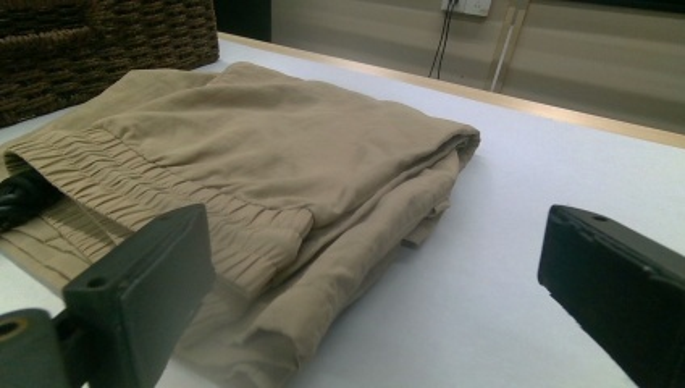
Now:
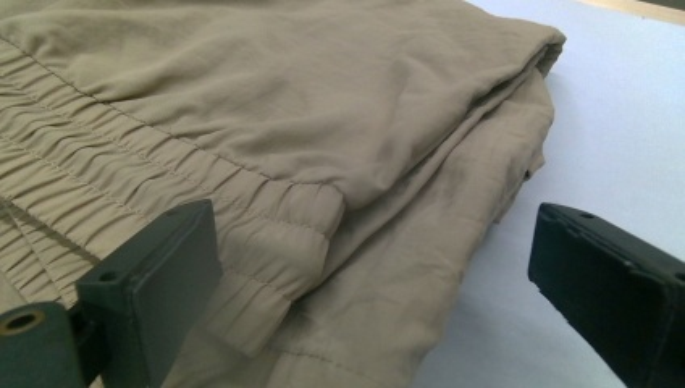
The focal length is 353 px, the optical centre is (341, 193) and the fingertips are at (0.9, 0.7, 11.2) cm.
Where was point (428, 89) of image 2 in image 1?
[375, 161]
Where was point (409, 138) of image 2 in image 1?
[355, 185]
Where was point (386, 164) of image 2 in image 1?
[341, 200]
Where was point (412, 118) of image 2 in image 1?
[361, 178]
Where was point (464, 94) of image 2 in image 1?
[392, 162]
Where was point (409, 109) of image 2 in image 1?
[360, 172]
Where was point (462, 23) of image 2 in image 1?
[406, 121]
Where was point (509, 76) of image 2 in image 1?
[427, 153]
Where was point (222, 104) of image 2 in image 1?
[238, 169]
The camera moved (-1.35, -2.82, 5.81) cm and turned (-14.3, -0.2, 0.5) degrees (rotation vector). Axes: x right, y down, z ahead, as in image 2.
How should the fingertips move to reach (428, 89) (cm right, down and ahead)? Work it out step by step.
In image 1: (375, 161)
Lens distortion: small
With the camera's turn undone = (375, 161) rotated by (14.3, 0.2, -0.5) degrees = (378, 68)
Parallax in x = 378 − 428 = -50 px
Pixels from centre = 378 − 341 = 37 px
Depth = (focal length × move right − pixels from centre × move ahead) / parallax = (353 × (-1.35) − 37 × 5.81) / (-50) = (-476.55 − 214.97) / (-50) = -691.52 / (-50) = 13.8 cm
Right of the camera = (x − centre x) × depth / focal length = (428 − 341) × 13.8 / 353 = 3.4 cm
Down from the camera = (y − centre y) × depth / focal length = (89 − 193) × 13.8 / 353 = -4.1 cm
Offset = (right, down, depth) − fingertips = (3.4, -4.1, 13.8) − (0.9, 0.7, 11.2) = (2.5, -4.8, 2.6) cm
Would closing now pinch that exact spot? no
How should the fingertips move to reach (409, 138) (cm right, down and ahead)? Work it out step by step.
In image 1: (355, 185)
Lens distortion: small
With the camera's turn undone = (355, 185) rotated by (14.3, 0.2, -0.5) degrees = (356, 94)
Parallax in x = 356 − 409 = -53 px
Pixels from centre = 356 − 341 = 15 px
Depth = (focal length × move right − pixels from centre × move ahead) / parallax = (353 × (-1.35) − 15 × 5.81) / (-53) = (-476.55 − 87.15) / (-53) = -563.7 / (-53) = 10.6 cm
Right of the camera = (x − centre x) × depth / focal length = (409 − 341) × 10.6 / 353 = 2.0 cm
Down from the camera = (y − centre y) × depth / focal length = (138 − 193) × 10.6 / 353 = -1.7 cm
Offset = (right, down, depth) − fingertips = (2.0, -1.7, 10.6) − (0.9, 0.7, 11.2) = (1.1, -2.4, -0.6) cm
Would closing now pinch that exact spot? no
